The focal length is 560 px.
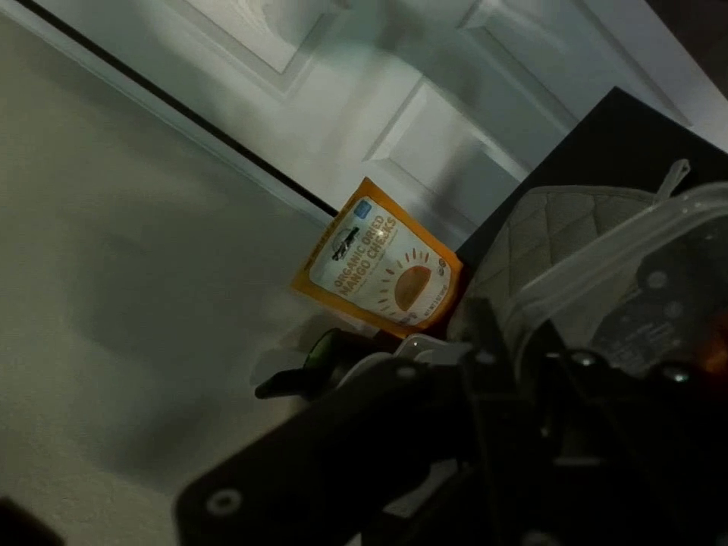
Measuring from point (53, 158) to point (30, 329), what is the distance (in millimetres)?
284

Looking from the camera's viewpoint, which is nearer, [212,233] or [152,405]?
[152,405]

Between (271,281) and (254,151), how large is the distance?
38.5 cm

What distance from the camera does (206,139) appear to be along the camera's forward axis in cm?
103.1

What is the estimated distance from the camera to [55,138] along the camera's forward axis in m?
0.74

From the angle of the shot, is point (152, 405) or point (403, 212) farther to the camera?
point (403, 212)

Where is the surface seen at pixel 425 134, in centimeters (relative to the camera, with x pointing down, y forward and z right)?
(-31.3, 125.2, 13.9)

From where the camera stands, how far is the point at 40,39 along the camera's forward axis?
887 mm

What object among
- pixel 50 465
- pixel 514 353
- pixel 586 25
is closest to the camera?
pixel 514 353

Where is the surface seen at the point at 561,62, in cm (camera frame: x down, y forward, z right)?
(-49.8, 129.2, 46.8)

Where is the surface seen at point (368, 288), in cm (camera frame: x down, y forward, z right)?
(1.8, 66.1, 0.6)

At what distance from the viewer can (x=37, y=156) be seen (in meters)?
0.69

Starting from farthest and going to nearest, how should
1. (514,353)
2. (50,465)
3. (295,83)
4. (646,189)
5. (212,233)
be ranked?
(295,83) > (212,233) > (646,189) > (50,465) > (514,353)

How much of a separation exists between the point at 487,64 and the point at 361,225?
0.77m

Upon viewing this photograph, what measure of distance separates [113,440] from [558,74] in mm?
1222

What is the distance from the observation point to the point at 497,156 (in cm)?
131.3

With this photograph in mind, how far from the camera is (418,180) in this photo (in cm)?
128.2

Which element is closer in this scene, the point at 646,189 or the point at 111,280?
the point at 646,189

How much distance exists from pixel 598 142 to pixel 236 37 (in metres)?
0.73

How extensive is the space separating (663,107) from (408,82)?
2.443 ft

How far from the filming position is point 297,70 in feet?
3.67

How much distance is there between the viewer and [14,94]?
741 millimetres

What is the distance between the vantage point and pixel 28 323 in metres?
0.52
